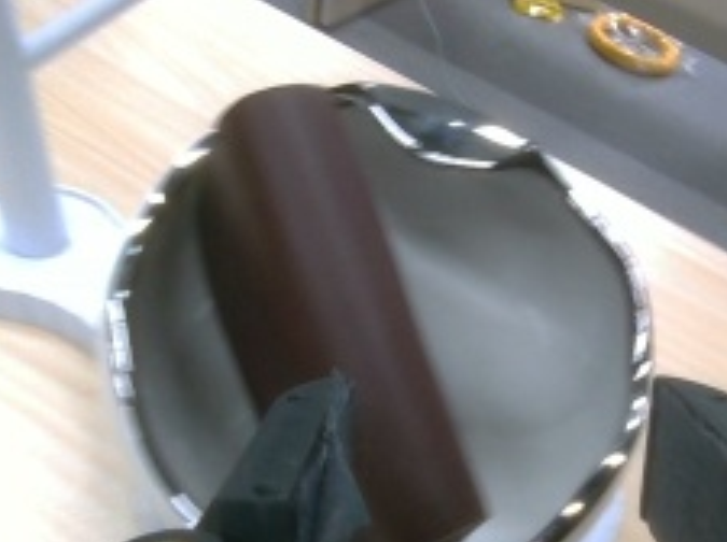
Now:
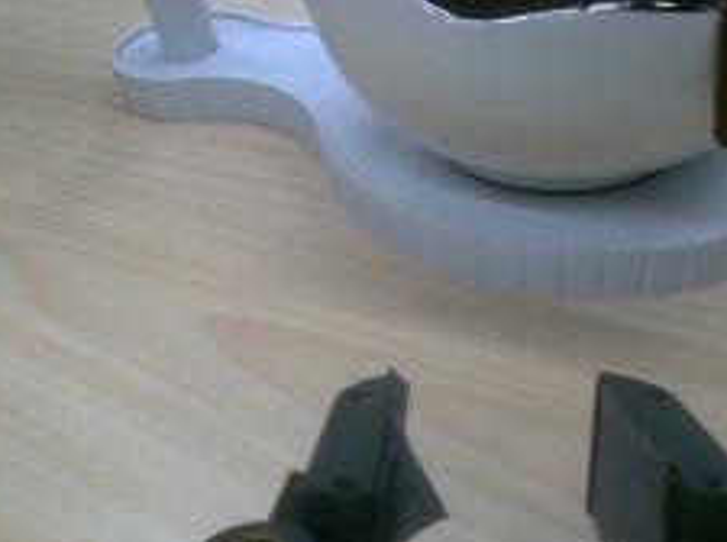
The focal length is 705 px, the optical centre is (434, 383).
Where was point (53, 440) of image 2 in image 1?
out of view
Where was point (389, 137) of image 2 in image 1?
hidden
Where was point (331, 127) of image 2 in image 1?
hidden
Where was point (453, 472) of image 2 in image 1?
out of view
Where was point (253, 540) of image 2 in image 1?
on the gripper
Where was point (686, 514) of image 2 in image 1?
on the gripper
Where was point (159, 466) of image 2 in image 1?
out of view
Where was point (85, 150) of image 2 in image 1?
out of view
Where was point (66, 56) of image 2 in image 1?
out of view
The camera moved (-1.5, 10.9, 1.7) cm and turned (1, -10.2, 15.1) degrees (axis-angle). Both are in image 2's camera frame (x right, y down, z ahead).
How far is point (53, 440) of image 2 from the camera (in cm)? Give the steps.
Match in image 1: out of view, so can't triangulate
Estimated depth ≈ 16.0 cm
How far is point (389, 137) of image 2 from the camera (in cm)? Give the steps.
Match in image 1: hidden, so can't triangulate
Estimated depth ≈ 20.7 cm
